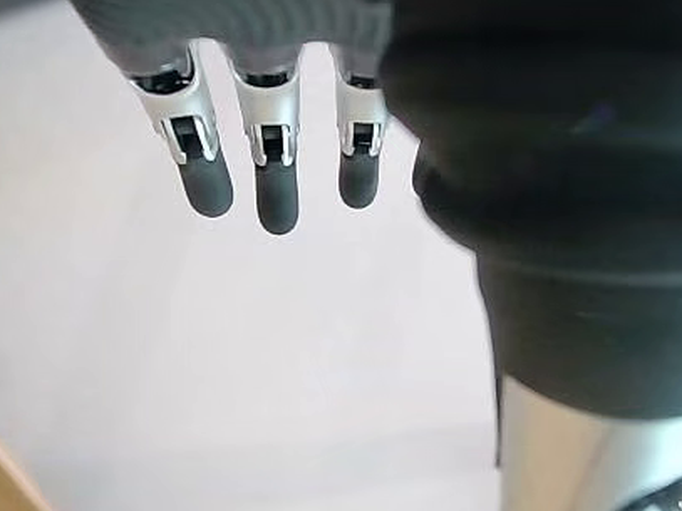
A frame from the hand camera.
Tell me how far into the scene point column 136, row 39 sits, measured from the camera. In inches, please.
2.9 in

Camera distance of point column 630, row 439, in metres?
0.065 m

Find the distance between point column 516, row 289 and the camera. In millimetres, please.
63 mm

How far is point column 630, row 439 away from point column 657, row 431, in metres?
0.003 m

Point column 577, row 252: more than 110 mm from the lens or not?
no

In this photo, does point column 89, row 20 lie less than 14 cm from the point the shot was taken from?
yes

